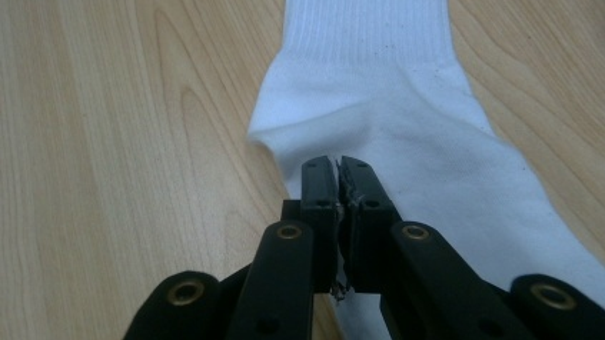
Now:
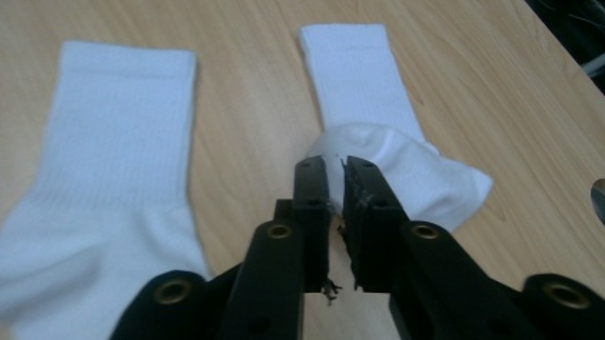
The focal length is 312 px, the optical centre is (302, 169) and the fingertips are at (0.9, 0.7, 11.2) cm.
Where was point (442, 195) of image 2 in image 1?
out of view
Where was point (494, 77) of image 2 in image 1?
out of view
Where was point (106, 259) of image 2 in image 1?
[374, 118]
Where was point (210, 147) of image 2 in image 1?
[470, 1]
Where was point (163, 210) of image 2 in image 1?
[430, 69]
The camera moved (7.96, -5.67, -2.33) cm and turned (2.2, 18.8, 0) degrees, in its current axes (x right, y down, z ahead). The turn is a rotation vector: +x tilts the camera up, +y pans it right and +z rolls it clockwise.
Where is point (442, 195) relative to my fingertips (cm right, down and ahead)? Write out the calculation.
In image 1: out of view, so can't triangulate
Estimated depth ≈ 16.3 cm
Right of the camera = (x - centre x) × depth / focal length = (442 - 302) × 16.3 / 312 = 7.3 cm
Down from the camera = (y - centre y) × depth / focal length = (195 - 169) × 16.3 / 312 = 1.4 cm
From the fingertips = (right, down, depth) - fingertips = (7.3, 1.4, 16.3) - (0.9, 0.7, 11.2) = (6.4, 0.7, 5.1) cm
Would closing now pinch that exact spot? no
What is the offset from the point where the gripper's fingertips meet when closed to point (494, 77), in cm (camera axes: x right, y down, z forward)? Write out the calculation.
In image 1: out of view, so can't triangulate
Estimated depth ≈ 26.1 cm
Right of the camera ≈ 16.2 cm
Down from the camera ≈ -7.8 cm
From the fingertips = (right, down, depth) - fingertips = (16.2, -7.8, 26.1) - (0.9, 0.7, 11.2) = (15.3, -8.5, 14.9) cm
Would closing now pinch that exact spot? no
